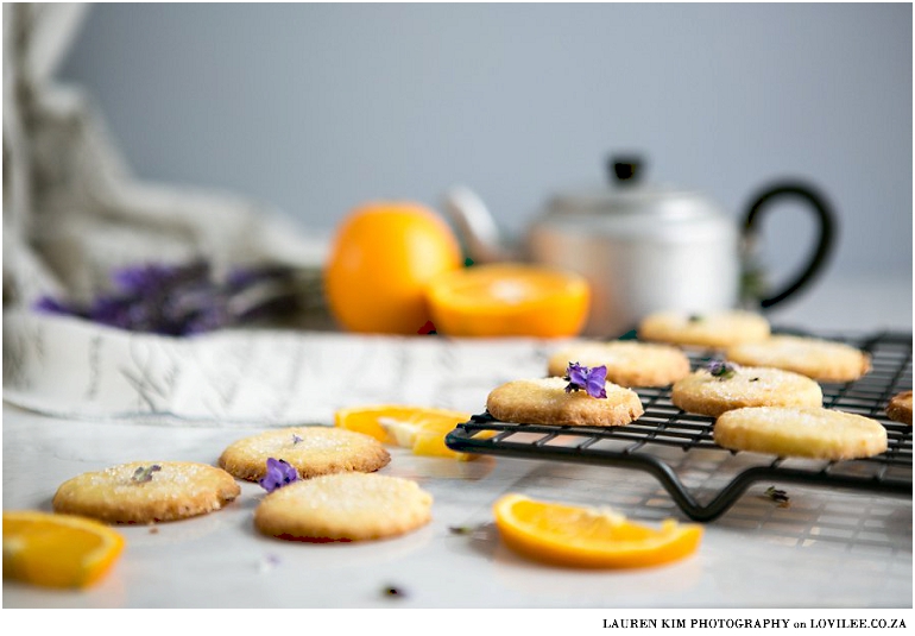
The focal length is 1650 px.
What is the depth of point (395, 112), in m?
1.173
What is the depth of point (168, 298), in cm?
85.6
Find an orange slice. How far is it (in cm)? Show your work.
Position in the image: (588, 535)
Edge pixels: (496, 523), (695, 549)
Size in pixels = sqrt((695 - 496)^2 + (549 - 523)^2) = 201 px
Actual size: about 7.2 cm
Depth = focal length * actual size / size in pixels = 1650 * 7.2 / 201 = 59.1 cm
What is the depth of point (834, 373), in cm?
71.3
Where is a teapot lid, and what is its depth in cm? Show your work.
Position in the image: (632, 195)
Edge pixels: (555, 195), (717, 206)
Size in pixels = sqrt((717 - 555)^2 + (206 - 195)^2) = 162 px
Actual size: about 8.7 cm
Depth = focal length * actual size / size in pixels = 1650 * 8.7 / 162 = 88.6 cm
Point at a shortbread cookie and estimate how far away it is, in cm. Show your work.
Position in the image: (146, 492)
Edge pixels: (54, 497), (239, 487)
Size in pixels = sqrt((239 - 54)^2 + (497 - 487)^2) = 185 px
Actual size: about 7.0 cm
Depth = focal length * actual size / size in pixels = 1650 * 7.0 / 185 = 62.4 cm
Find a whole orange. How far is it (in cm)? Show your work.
Position in the image: (387, 266)
Edge pixels: (344, 327), (428, 208)
Size in pixels = sqrt((428 - 344)^2 + (327 - 208)^2) = 146 px
Actual size: about 7.9 cm
Depth = focal length * actual size / size in pixels = 1650 * 7.9 / 146 = 89.3 cm
